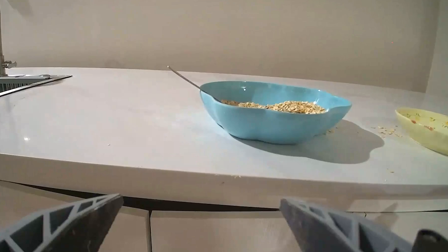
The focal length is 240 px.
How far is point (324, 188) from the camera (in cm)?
24.0
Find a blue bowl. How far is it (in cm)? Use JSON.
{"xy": [250, 123], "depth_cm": 28.9}
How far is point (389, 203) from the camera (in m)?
0.241
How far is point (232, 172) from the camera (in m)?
0.244
